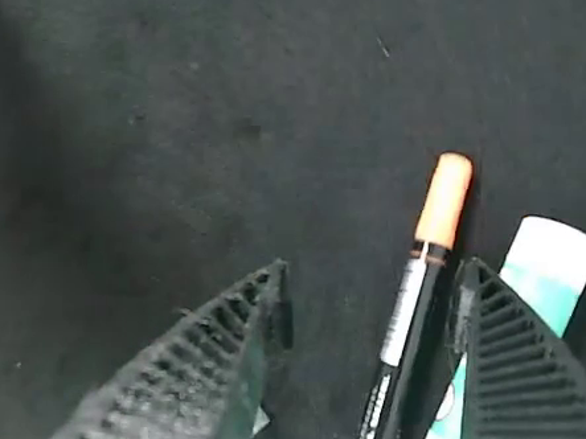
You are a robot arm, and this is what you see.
[request] Length of the straight line joining pixel x=337, y=40 and pixel x=344, y=239? Use meters. Round it.
[reply] Around 0.06 m, point to point.
[request] Camera-to-pixel x=429, y=254 range? Use meters. Round it.
[reply] About 0.16 m.
[request] what depth is pixel x=344, y=239 at
Use meters. Round it.
[reply] Around 0.18 m.
